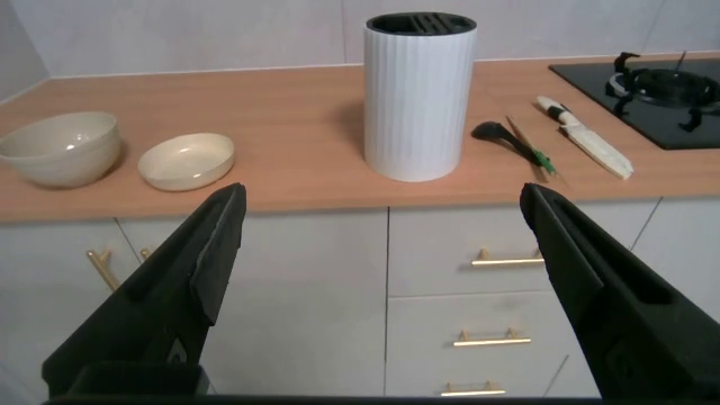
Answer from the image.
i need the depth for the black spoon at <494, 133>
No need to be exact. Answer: 50 centimetres
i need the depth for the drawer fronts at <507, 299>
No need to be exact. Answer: 56 centimetres
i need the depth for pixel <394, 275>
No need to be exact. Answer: 52 centimetres
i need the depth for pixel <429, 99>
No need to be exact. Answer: 38 centimetres
